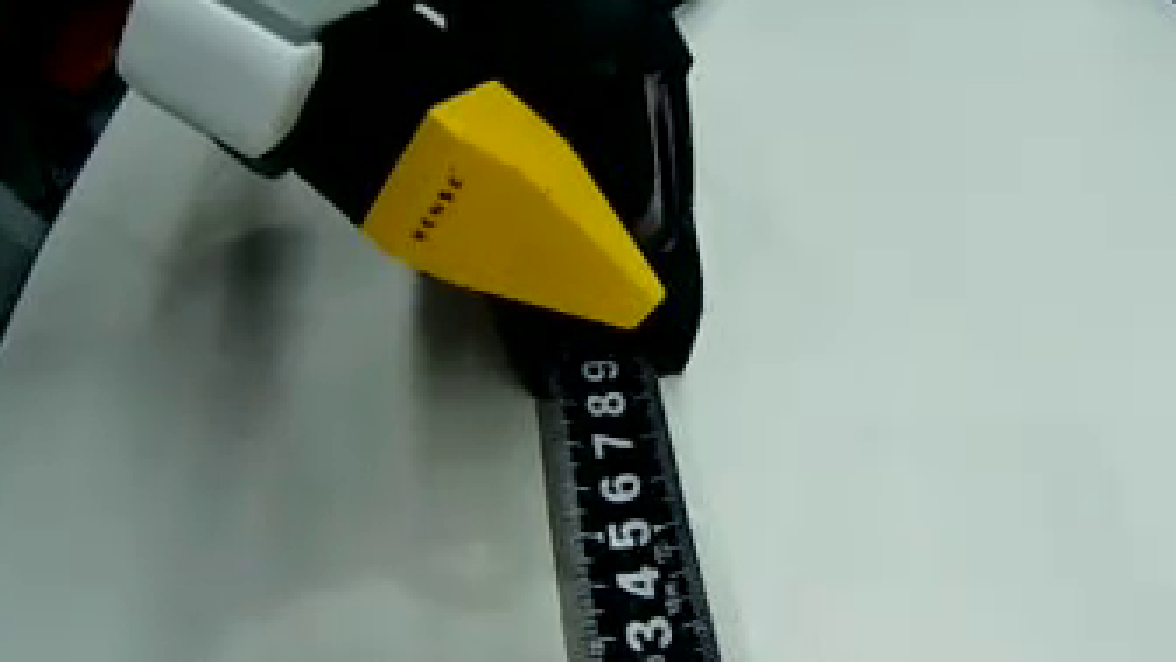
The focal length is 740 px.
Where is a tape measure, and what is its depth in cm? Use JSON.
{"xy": [635, 597], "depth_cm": 12.3}
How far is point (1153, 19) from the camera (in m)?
0.293
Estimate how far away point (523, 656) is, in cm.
13.4
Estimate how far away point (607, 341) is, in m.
0.153
